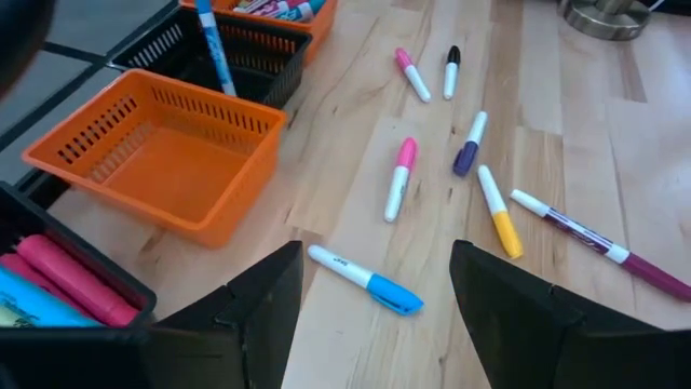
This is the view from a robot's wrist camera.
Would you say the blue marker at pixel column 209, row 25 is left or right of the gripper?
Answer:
left
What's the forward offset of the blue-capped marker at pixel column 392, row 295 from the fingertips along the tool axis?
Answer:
10cm
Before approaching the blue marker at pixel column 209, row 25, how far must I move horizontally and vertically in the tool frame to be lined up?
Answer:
12cm left and 9cm up
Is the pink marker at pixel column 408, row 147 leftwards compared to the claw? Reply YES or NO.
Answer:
NO
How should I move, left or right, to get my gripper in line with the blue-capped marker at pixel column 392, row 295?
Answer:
right
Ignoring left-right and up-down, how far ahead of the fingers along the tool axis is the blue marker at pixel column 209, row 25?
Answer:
21cm
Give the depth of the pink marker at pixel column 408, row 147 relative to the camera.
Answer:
31cm
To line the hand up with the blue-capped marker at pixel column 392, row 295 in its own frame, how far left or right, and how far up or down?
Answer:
2cm right and 8cm down
